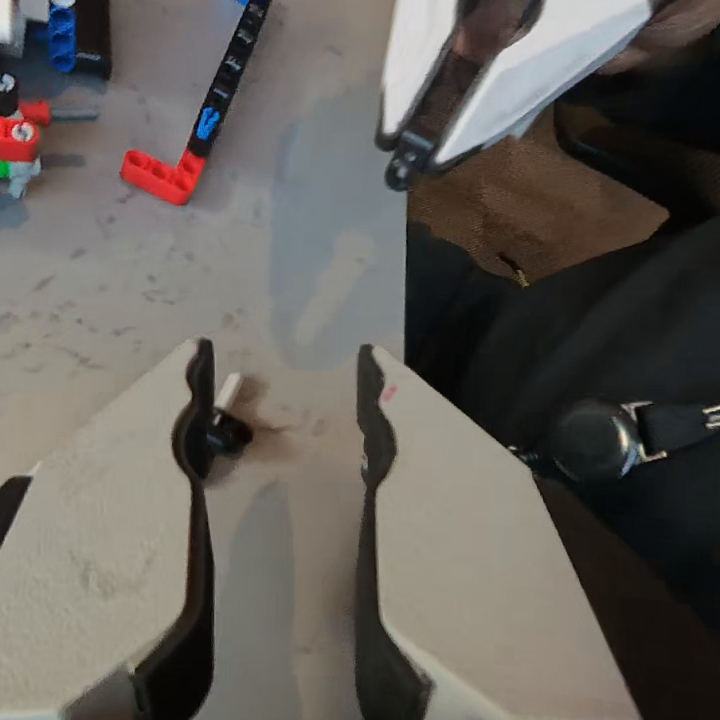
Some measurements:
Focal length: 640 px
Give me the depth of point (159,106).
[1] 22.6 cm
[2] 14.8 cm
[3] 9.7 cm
[1] 22.6 cm

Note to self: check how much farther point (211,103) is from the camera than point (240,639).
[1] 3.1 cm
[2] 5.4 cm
[2] 5.4 cm

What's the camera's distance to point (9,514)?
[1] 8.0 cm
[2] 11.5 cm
[1] 8.0 cm

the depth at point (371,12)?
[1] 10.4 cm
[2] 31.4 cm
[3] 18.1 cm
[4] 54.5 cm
[2] 31.4 cm

